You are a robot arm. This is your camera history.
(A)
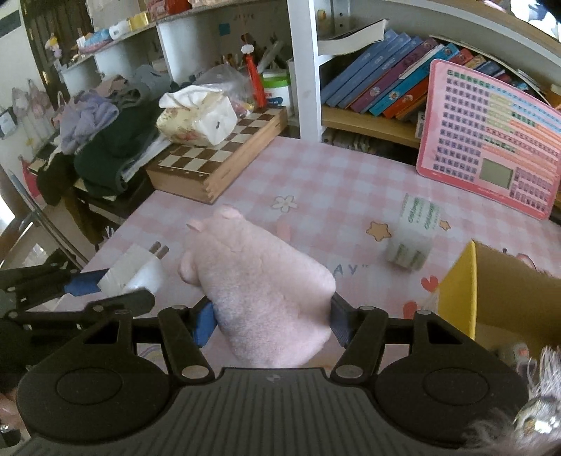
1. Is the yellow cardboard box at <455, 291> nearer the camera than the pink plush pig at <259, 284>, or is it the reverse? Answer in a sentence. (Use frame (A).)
From the camera's viewpoint, the closer of the yellow cardboard box at <455, 291> and the pink plush pig at <259, 284> is the pink plush pig.
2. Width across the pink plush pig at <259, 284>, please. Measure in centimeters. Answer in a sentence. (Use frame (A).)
The width of the pink plush pig at <259, 284> is 5.3 cm.
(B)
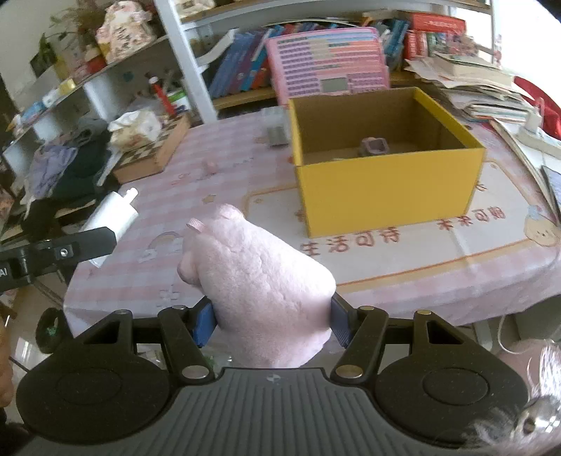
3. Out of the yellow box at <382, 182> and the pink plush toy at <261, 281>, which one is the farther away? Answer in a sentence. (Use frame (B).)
Seen from the camera, of the yellow box at <382, 182> and the pink plush toy at <261, 281> the further one is the yellow box.
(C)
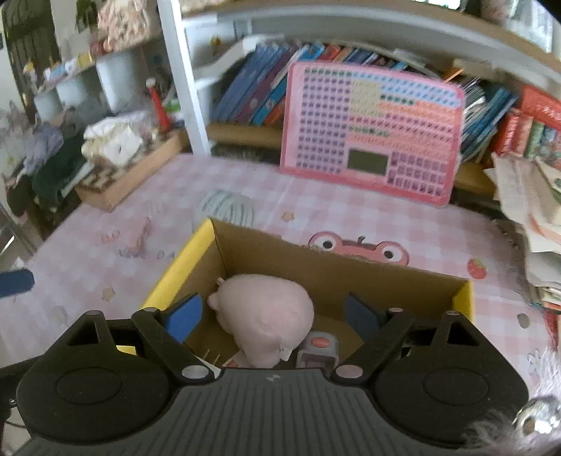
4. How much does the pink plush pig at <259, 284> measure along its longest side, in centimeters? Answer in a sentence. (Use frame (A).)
Along its longest axis, the pink plush pig at <259, 284> measures 9.0 cm.
